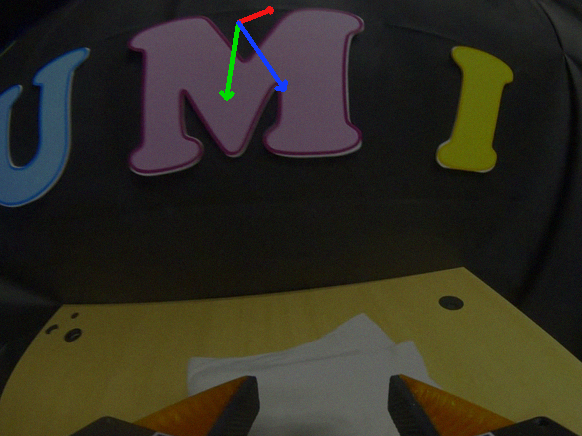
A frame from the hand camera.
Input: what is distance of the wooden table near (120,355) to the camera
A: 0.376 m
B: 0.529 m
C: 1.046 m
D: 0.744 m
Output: A
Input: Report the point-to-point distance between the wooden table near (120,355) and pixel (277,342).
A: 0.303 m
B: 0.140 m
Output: A
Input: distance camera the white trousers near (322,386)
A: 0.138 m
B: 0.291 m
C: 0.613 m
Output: B
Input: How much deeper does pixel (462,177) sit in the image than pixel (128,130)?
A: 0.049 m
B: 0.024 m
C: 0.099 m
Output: C
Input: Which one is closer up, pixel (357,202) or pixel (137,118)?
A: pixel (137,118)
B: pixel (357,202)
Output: A
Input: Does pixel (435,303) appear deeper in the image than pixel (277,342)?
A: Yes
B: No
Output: A
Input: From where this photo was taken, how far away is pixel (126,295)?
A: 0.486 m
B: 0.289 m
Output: A
